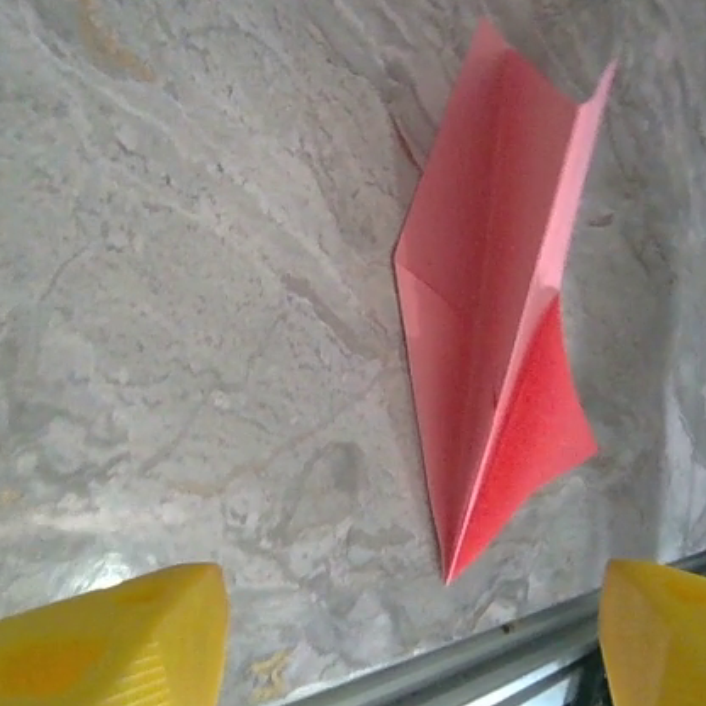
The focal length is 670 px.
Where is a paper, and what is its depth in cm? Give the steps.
Position in the image: (486, 236)
Opposite edges: (485, 547), (509, 49)
Apparent size = sqrt((509 - 485)^2 + (547 - 49)^2) = 499 px
Physical size: about 18.4 cm
Distance from the camera = focal length * physical size / apparent size = 670 * 18.4 / 499 = 24.7 cm
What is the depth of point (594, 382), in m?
0.338
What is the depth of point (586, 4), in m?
0.259
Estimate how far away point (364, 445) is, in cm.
21.8
